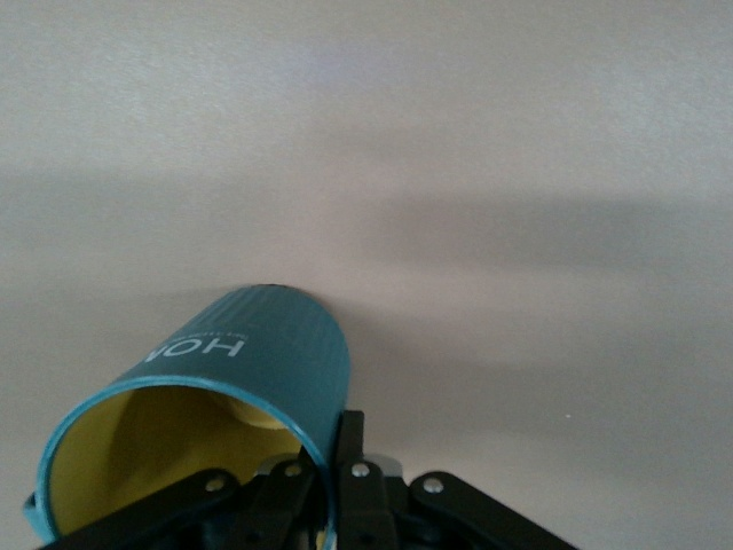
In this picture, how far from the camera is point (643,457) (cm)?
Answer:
21.9
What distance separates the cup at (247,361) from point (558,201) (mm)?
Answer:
141
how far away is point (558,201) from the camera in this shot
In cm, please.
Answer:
18.7
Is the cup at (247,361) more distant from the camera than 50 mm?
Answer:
Yes
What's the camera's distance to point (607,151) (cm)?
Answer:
18.1
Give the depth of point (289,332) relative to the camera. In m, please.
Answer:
0.158
